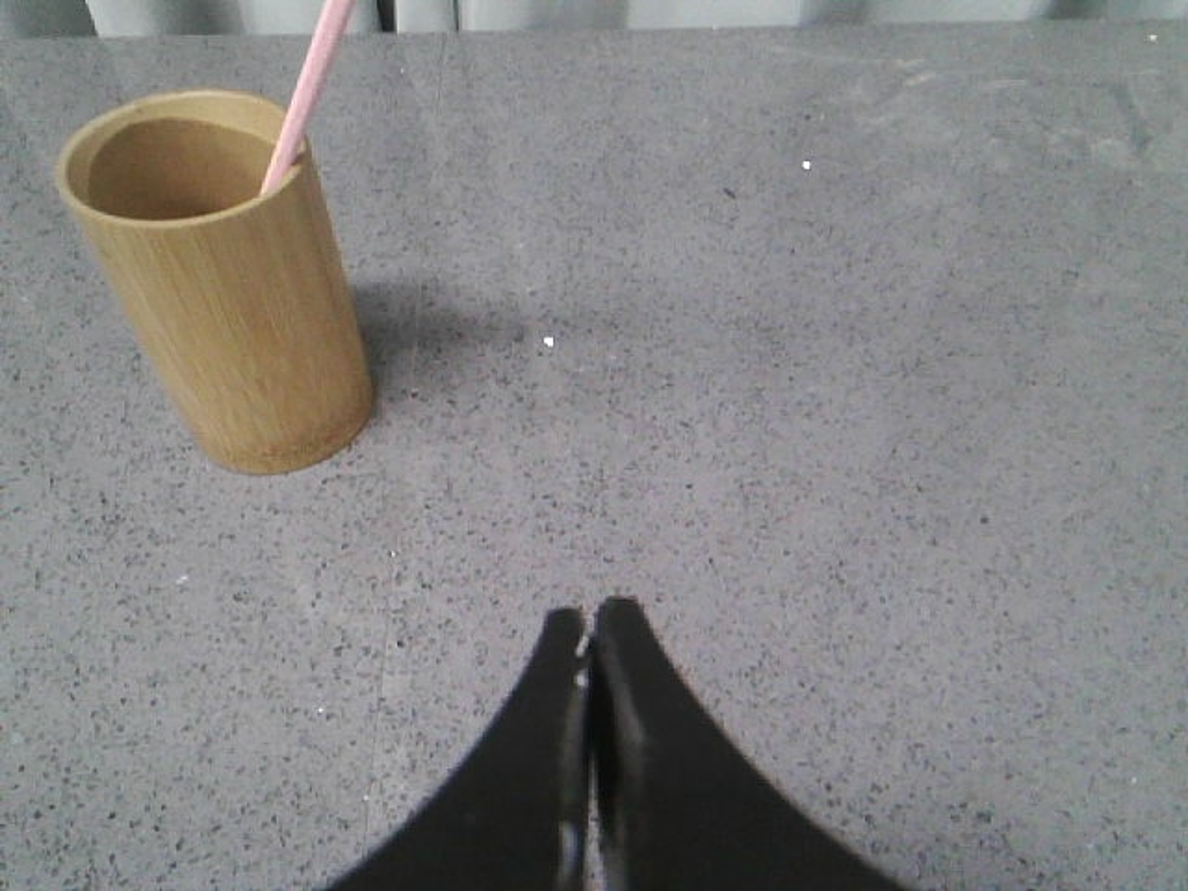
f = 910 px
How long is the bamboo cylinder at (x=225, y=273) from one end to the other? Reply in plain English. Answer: Roughly 5.8 in.
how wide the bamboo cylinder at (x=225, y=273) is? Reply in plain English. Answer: I'd say 3.0 in.
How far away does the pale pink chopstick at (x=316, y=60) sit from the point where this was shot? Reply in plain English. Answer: The depth is 10.8 in.
